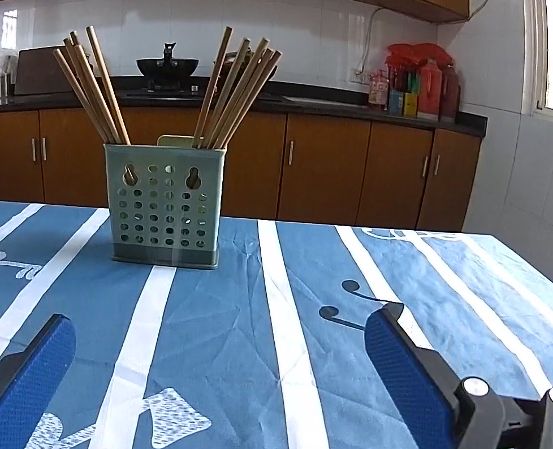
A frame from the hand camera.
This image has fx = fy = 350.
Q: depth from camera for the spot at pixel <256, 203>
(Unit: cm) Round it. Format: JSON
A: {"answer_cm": 165}
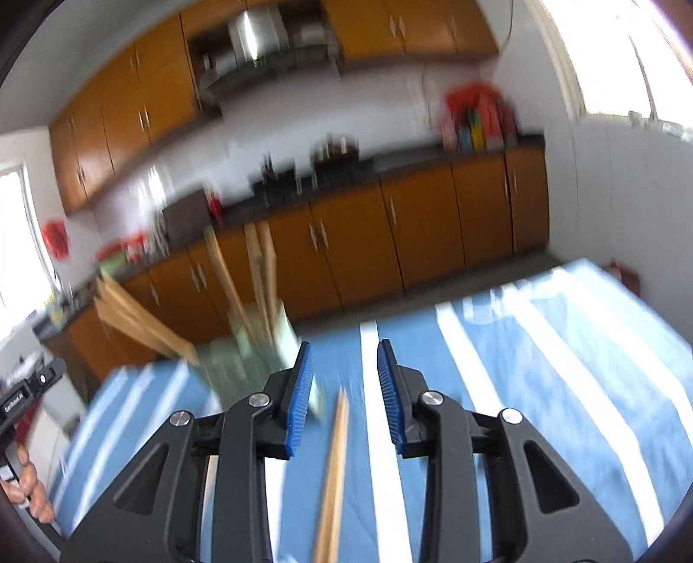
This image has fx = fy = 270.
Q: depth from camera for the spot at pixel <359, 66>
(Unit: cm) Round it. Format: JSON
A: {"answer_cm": 131}
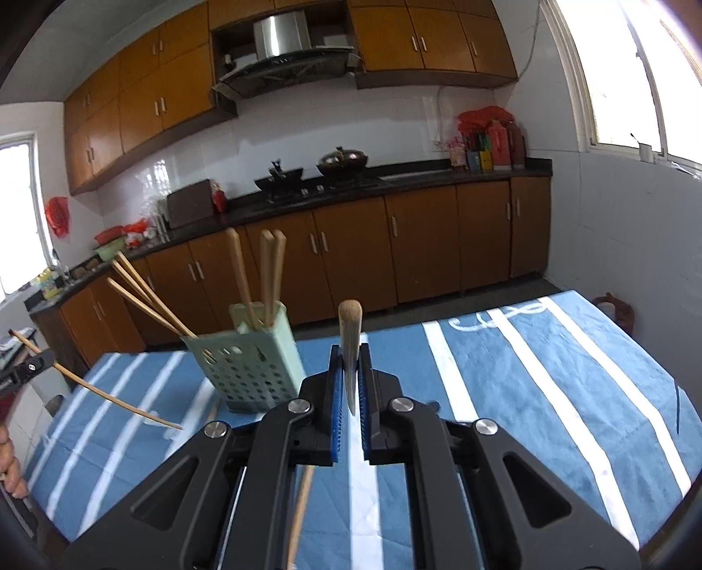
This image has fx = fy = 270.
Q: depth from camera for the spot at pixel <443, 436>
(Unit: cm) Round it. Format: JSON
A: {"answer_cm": 6}
